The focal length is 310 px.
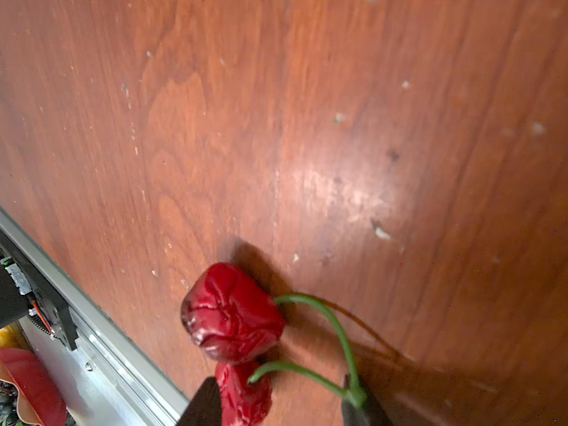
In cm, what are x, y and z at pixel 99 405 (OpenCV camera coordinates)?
(-23.5, 22.9, 38.9)

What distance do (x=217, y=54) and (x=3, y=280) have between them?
409mm

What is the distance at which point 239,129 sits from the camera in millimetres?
86

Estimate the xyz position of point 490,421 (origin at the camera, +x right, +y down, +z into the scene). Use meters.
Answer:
(0.048, 0.045, 0.071)

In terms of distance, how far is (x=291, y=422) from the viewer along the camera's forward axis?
126mm

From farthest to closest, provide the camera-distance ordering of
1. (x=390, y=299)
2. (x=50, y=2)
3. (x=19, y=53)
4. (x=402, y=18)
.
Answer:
(x=19, y=53) > (x=50, y=2) > (x=390, y=299) > (x=402, y=18)

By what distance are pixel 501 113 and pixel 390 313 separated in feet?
0.156

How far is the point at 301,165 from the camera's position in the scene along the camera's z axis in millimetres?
78

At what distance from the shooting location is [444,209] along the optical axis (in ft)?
0.199

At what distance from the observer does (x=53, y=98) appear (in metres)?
0.154

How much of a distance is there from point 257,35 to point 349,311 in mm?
69

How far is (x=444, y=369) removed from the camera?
0.074 metres

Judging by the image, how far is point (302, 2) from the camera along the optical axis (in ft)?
0.208

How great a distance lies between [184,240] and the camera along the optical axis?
0.126 meters

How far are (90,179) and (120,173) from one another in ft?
0.119

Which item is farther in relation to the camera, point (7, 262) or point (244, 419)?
point (7, 262)

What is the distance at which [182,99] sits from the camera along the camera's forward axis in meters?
0.096

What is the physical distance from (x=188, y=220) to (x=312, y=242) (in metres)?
0.057

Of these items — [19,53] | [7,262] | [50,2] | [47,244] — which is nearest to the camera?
[50,2]

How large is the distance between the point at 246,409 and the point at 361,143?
0.089 m

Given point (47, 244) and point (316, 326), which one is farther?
point (47, 244)

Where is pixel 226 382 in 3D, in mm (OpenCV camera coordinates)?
(-20, 55, 105)

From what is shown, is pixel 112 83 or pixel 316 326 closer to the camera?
pixel 316 326
